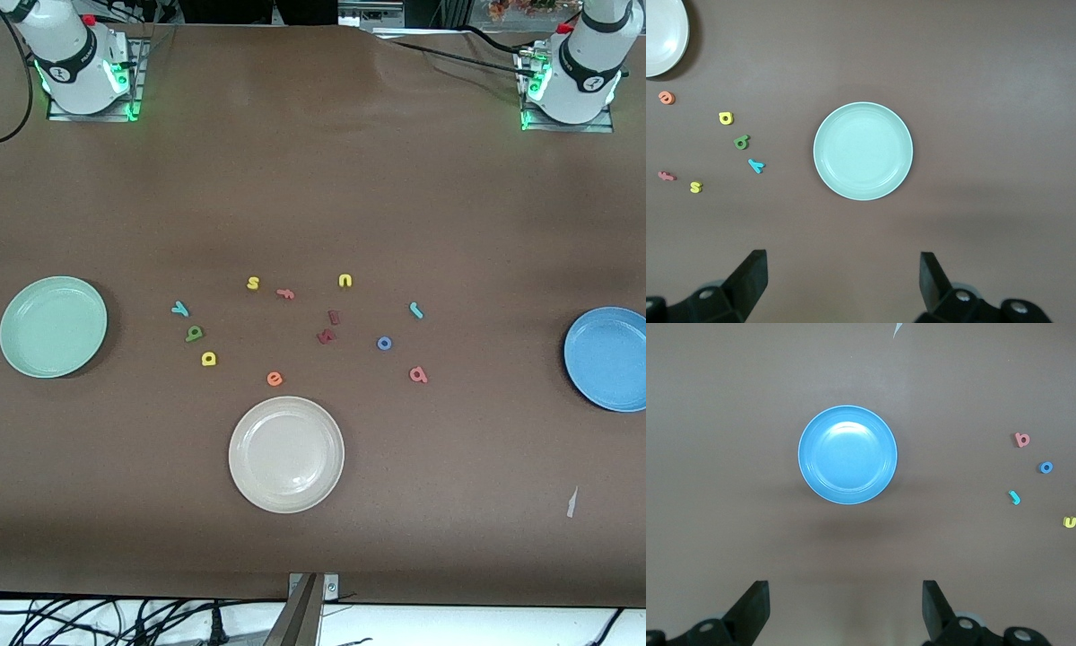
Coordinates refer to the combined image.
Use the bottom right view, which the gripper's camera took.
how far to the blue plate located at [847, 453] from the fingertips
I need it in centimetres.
~39.5 cm.
